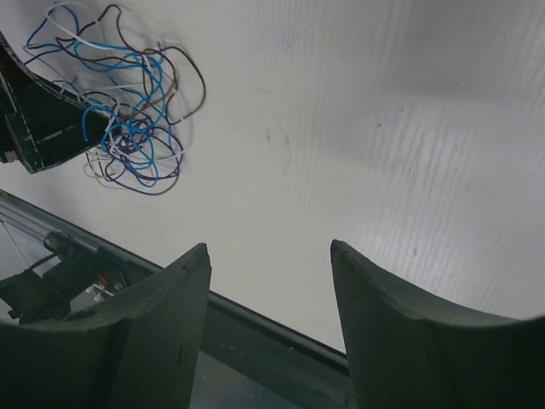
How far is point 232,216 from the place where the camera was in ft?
1.084

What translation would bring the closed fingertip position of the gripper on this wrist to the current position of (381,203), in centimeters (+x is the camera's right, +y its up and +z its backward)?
(7.9, 2.2, -9.2)

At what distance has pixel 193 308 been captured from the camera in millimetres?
116

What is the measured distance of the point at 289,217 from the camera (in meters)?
0.294

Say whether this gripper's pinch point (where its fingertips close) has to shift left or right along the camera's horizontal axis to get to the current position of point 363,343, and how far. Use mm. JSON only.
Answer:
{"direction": "right", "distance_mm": 28}

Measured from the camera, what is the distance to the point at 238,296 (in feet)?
1.328

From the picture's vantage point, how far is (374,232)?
258 mm

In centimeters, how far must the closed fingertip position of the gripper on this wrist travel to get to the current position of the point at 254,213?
16.5

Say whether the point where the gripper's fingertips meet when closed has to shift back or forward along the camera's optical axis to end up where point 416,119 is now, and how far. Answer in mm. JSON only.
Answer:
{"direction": "forward", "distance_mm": 50}

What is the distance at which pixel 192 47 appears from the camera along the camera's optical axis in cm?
25.0

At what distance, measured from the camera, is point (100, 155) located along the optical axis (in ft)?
1.275

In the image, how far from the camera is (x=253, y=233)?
329mm

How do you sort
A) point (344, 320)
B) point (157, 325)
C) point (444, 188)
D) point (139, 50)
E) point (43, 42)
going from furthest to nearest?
point (43, 42) > point (139, 50) > point (444, 188) > point (344, 320) > point (157, 325)

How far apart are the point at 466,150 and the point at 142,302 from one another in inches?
7.60

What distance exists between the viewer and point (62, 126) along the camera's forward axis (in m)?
0.262

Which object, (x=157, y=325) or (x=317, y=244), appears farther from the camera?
(x=317, y=244)

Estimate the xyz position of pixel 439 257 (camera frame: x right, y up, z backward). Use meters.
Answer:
(0.121, -0.035, -0.241)

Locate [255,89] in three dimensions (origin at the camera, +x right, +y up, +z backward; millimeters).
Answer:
(-14, 87, -243)

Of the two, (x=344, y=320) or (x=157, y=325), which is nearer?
(x=157, y=325)

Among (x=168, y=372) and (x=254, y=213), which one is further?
(x=254, y=213)

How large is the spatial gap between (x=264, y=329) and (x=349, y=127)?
0.288 metres

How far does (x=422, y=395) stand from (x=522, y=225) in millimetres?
184

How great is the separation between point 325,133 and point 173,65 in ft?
0.454

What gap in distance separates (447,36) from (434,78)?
0.070 ft

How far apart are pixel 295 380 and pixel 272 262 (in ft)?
0.654

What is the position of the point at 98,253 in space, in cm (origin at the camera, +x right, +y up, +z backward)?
(-28.8, -7.3, -54.3)

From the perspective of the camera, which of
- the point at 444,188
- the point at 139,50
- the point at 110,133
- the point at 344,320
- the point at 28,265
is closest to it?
the point at 344,320
